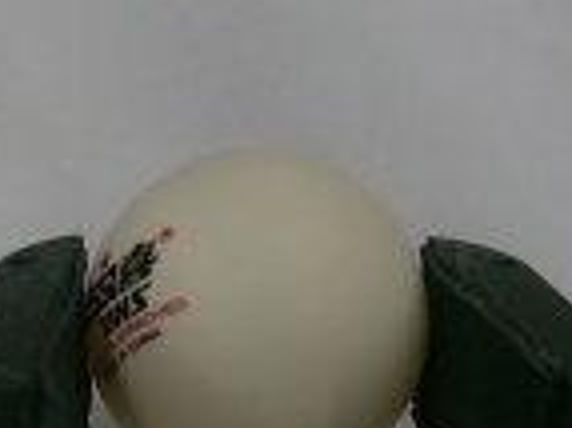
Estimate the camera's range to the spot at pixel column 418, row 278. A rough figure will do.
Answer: 8 centimetres
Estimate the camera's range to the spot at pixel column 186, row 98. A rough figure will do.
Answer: 15 centimetres
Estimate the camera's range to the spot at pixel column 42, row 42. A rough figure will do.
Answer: 15 centimetres
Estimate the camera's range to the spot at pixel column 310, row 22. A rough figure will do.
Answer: 16 centimetres
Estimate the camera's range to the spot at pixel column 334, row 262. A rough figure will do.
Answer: 7 centimetres
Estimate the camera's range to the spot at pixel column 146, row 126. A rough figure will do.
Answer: 15 centimetres
